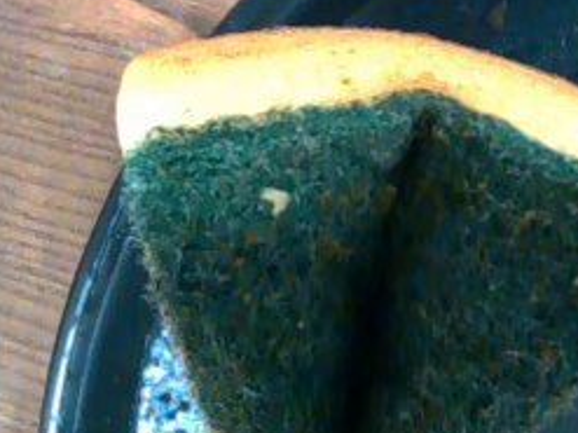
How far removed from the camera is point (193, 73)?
7.3 cm

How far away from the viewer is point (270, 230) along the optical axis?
70 mm

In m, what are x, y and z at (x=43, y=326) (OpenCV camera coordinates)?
(-0.061, 0.028, 0.193)

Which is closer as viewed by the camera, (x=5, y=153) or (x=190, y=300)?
(x=190, y=300)

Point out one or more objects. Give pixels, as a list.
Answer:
- folded sponge [389, 303]

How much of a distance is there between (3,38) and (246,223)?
0.459ft

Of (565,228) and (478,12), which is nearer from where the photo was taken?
(565,228)

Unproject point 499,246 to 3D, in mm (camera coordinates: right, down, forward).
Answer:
(19, 3, 68)

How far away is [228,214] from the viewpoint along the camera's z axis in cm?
6.9

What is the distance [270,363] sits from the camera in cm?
7.3

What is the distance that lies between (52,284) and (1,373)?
0.027 m

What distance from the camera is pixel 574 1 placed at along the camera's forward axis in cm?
17.0

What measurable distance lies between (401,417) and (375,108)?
30 millimetres

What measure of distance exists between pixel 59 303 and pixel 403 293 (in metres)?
0.136

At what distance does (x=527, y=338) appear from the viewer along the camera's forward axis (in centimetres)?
6.8

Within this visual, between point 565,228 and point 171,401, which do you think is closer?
point 565,228

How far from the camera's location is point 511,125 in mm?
68

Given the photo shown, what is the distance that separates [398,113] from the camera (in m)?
0.071
